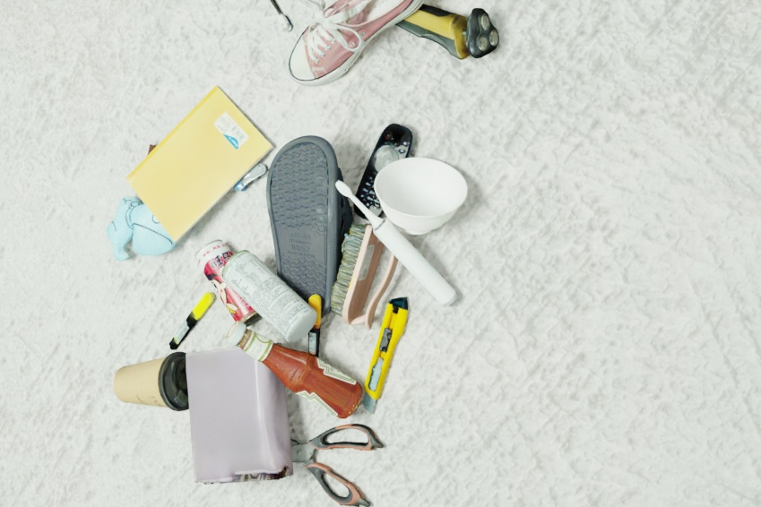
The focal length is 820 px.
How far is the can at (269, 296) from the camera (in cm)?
116.2
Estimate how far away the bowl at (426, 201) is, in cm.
107.9
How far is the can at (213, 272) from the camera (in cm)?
123.9
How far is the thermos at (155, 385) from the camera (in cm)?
130.0
